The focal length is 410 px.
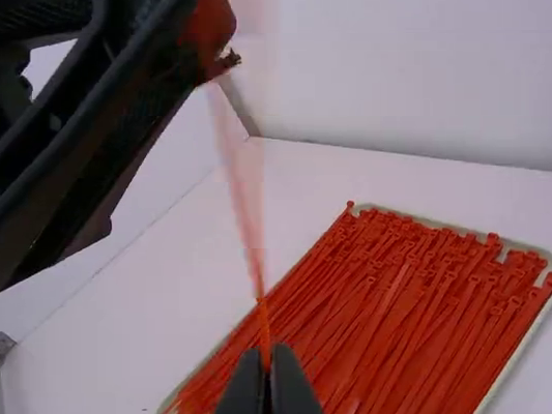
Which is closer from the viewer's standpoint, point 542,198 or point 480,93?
point 542,198

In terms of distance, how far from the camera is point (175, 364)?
1.601 ft

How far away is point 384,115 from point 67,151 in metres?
0.602

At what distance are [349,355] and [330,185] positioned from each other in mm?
303

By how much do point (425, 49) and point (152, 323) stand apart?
1.670 ft

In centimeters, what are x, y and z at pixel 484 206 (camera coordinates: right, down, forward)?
(23.6, 0.0, 46.5)

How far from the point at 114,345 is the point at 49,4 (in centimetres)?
58.2

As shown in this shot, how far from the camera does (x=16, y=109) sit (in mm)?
97

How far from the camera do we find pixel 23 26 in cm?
8.4

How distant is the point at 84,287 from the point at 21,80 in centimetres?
72.5

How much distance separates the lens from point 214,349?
1.546 ft

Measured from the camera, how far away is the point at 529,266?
372 mm

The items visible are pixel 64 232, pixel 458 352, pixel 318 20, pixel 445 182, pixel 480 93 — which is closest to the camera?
pixel 64 232

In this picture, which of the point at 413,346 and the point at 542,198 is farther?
the point at 542,198

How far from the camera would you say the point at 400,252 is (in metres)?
0.454

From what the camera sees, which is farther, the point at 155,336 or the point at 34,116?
the point at 155,336

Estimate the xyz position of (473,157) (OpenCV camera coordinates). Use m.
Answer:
(0.265, -0.066, 0.550)

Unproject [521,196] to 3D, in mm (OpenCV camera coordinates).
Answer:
(271, -12, 453)

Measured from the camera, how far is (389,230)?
19.12 inches

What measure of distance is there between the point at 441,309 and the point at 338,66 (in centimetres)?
39.8

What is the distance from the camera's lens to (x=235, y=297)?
20.92 inches

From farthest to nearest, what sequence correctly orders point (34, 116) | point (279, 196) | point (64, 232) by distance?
point (279, 196) > point (64, 232) > point (34, 116)

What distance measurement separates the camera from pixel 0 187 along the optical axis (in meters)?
0.065
